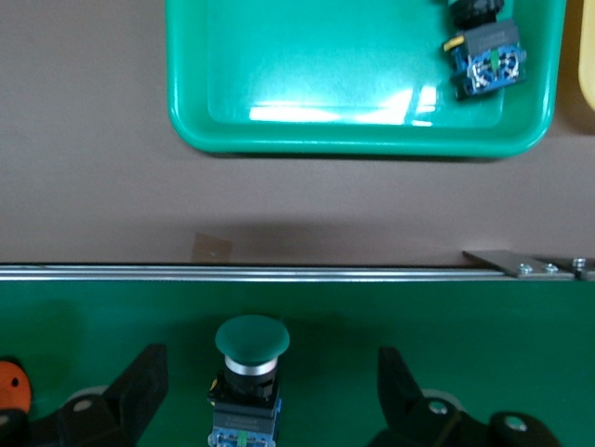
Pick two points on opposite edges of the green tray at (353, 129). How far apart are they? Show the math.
Physical size ~ 25.2 cm
Edge pixels: (167, 79), (557, 79)
Apparent size = 557 - 167 = 390 px
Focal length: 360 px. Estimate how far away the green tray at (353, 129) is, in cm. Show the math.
Distance from the camera = focal length * physical size / apparent size = 360 * 25.2 / 390 = 23.3 cm
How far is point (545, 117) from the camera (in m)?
0.231
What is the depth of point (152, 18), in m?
0.251
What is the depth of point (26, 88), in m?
0.260
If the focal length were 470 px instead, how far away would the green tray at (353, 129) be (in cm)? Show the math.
Distance from the camera = focal length * physical size / apparent size = 470 * 25.2 / 390 = 30.4 cm
